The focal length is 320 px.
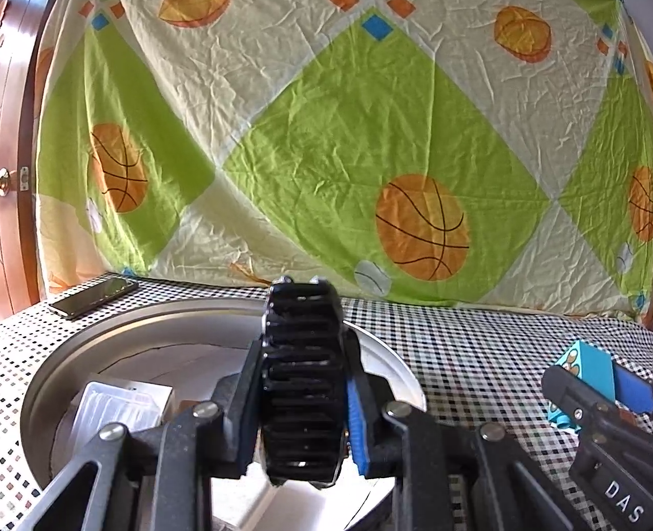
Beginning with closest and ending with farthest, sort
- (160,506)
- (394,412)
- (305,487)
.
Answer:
(160,506), (394,412), (305,487)

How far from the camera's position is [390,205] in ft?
1.448

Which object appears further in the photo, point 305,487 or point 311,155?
point 311,155

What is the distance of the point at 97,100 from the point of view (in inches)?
15.42

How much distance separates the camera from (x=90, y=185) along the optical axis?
1.450ft

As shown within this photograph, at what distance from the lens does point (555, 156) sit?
402 mm

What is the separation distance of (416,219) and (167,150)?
1.333 feet

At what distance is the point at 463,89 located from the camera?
38.8cm

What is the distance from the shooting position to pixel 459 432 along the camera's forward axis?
2.89 inches

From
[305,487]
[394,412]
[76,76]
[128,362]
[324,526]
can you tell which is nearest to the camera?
[394,412]

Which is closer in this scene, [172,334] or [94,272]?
[172,334]

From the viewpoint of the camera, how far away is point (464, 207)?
0.436 metres

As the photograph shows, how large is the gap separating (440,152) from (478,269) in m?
0.191

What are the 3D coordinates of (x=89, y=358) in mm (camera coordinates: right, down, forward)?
(-199, 79, 202)

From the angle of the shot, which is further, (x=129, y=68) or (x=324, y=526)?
(x=129, y=68)

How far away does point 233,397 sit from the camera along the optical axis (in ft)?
0.266

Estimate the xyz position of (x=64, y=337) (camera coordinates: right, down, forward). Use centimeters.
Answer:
(-32.5, 8.9, 28.2)

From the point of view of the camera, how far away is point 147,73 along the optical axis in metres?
0.402

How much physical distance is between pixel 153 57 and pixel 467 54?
510 millimetres

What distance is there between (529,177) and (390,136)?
9.49 inches

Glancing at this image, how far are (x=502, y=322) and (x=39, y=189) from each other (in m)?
0.892

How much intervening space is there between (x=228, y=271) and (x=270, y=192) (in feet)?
0.492

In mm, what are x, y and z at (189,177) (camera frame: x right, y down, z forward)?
(-218, -143, 454)
